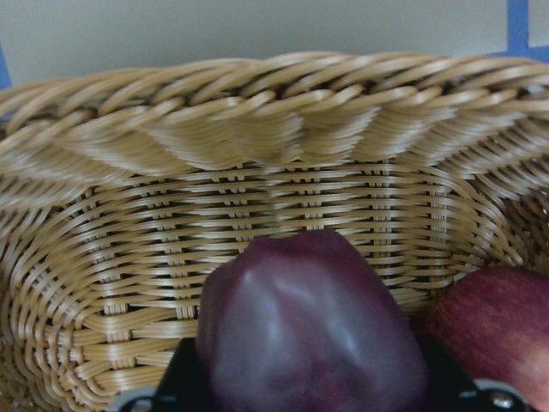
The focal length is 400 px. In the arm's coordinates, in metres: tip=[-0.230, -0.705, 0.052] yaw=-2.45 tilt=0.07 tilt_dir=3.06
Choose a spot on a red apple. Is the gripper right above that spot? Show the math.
Red apple: pixel (491, 319)
Going straight down, the gripper lands at: (305, 349)
Error right in the picture ≈ 0.072 m
Error up in the picture ≈ 0.013 m
Picture right, in the arm's axes = (cos(yaw), sin(yaw)) = (cos(-2.45), sin(-2.45)) = (-0.770, -0.638)
Picture up, in the arm's axes = (-sin(yaw), cos(yaw)) = (0.638, -0.770)
Move = error right × picture right + error up × picture up = 0.072 × (-0.770, -0.638) + 0.013 × (0.638, -0.770) = (-0.047, -0.056) m
Target = tip + move = (-0.230, -0.705) + (-0.047, -0.056) = (-0.277, -0.761) m
Length of the move = √((-0.047)² + (-0.056)²) = 0.073 m
Lined up (within 0.02 m)? 0.073 ≥ 0.02, so no
